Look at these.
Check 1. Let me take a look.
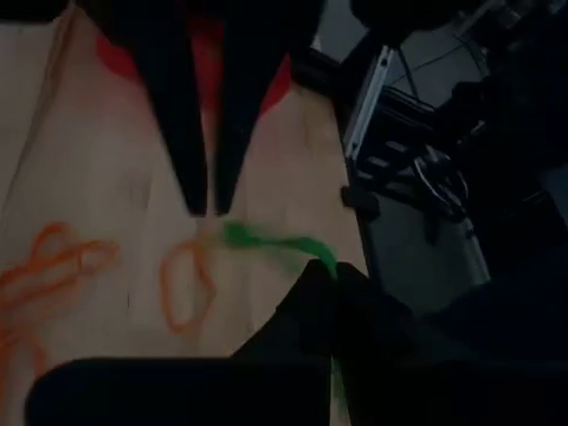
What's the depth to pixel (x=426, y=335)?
6.5 cm

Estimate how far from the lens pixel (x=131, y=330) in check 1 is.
26.7 cm

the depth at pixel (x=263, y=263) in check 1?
35.5 cm

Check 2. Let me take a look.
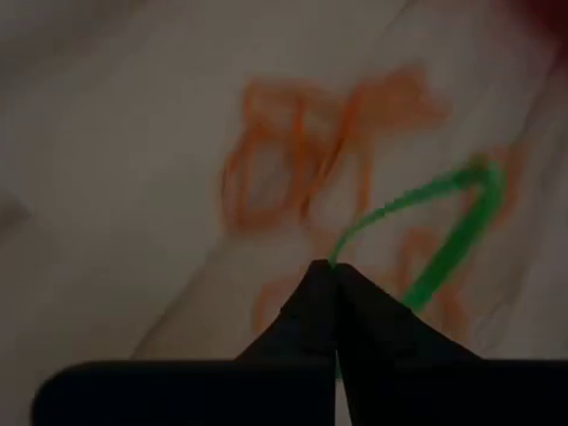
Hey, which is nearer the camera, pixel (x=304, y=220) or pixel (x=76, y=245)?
Pixel (x=76, y=245)

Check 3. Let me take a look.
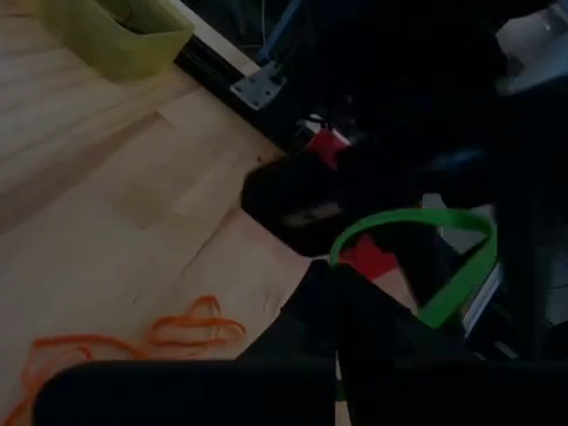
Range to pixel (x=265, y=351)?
6.0 cm

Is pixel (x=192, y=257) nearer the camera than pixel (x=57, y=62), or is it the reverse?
Pixel (x=192, y=257)

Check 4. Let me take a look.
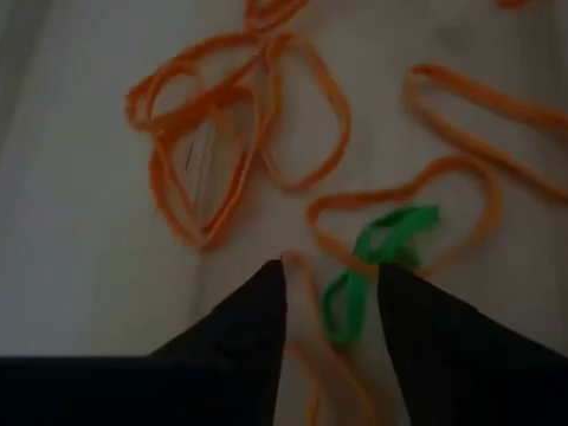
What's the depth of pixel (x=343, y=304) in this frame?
13.0 cm

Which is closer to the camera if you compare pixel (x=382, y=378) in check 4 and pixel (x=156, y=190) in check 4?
Pixel (x=382, y=378) in check 4

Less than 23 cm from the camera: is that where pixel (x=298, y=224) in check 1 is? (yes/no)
No

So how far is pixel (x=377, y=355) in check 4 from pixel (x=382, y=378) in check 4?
0.7 cm

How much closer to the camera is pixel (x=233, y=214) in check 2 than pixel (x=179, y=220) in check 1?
13.1 cm

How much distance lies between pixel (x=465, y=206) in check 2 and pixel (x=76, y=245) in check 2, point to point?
23.3 cm

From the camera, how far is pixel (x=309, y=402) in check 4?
12.2 cm

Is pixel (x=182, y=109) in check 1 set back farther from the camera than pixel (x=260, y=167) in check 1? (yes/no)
No

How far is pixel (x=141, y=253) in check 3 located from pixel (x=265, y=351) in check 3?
28.5 cm

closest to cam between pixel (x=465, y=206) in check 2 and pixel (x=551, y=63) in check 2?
Pixel (x=465, y=206) in check 2

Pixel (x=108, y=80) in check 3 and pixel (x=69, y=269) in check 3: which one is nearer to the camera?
Pixel (x=69, y=269) in check 3

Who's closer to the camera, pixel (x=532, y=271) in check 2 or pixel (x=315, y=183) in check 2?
Pixel (x=315, y=183) in check 2

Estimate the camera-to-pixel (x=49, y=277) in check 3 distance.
26.9 cm

